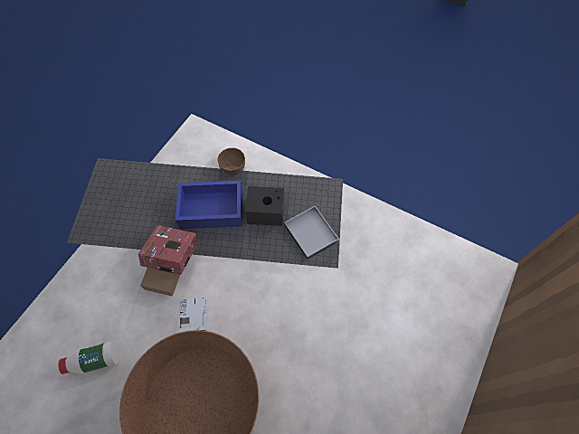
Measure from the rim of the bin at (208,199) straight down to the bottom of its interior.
3.8 centimeters
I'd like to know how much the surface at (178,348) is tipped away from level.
83°
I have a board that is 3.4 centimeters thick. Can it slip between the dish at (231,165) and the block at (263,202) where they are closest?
Yes
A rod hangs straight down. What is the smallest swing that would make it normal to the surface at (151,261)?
67°
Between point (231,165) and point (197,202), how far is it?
13.4 centimeters
